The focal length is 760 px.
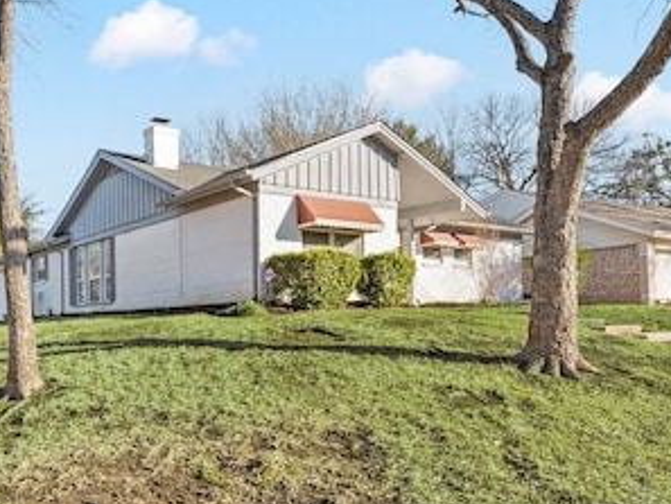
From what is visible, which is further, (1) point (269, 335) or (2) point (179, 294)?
(2) point (179, 294)

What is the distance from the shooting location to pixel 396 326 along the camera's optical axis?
37.7 feet

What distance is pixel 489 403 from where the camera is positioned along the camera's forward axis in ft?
23.6

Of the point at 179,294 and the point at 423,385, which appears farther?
the point at 179,294

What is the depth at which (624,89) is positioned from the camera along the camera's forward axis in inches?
314

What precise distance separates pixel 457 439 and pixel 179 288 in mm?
12535

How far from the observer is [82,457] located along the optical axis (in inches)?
212

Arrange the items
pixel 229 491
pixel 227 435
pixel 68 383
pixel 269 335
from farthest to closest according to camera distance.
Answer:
pixel 269 335 → pixel 68 383 → pixel 227 435 → pixel 229 491

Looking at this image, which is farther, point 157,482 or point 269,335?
point 269,335

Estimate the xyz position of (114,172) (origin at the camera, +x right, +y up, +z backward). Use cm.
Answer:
(-615, 219, -2057)

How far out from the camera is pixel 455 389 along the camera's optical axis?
24.9ft

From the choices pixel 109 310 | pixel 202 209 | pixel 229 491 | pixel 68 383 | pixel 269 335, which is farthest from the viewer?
pixel 109 310

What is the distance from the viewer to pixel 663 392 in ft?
26.6

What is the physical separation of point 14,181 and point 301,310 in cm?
802

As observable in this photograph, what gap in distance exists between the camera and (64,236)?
23.4 metres

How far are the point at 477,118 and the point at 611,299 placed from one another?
59.1ft

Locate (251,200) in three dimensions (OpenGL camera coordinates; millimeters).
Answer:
(-1762, 1078, -15665)

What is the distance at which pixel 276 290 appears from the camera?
49.4ft

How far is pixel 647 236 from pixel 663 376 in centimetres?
1708

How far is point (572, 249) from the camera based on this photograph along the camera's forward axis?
8601mm

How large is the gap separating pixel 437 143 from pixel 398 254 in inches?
917

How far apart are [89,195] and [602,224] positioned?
16.6 metres

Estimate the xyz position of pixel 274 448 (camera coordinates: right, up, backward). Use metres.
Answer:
(-0.47, -1.49, -5.74)
